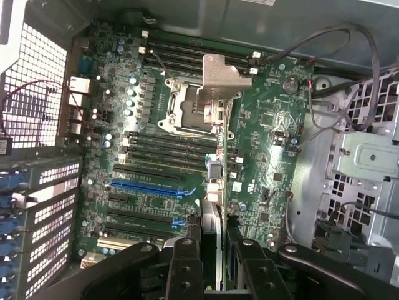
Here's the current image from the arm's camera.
the CPU socket seen at (181, 106) observed depth: 32.5 cm
the spot at (195, 189) observed depth: 33.4 cm
the spot at (116, 251) observed depth: 33.2 cm
